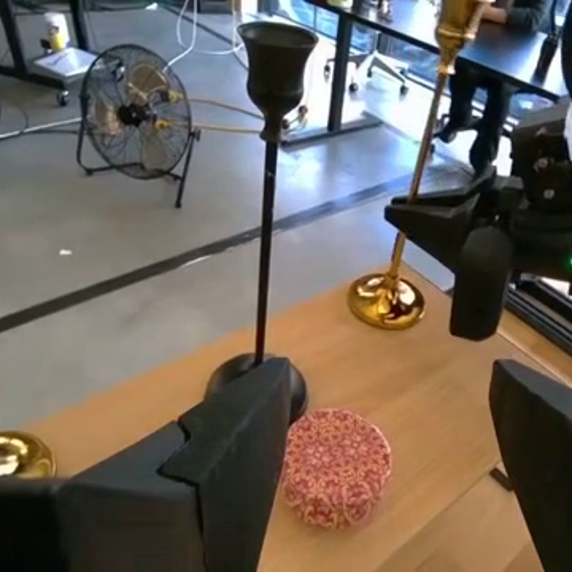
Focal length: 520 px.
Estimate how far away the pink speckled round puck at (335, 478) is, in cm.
28.0
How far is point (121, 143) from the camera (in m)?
2.24
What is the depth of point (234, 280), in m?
1.92
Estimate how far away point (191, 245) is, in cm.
204.2
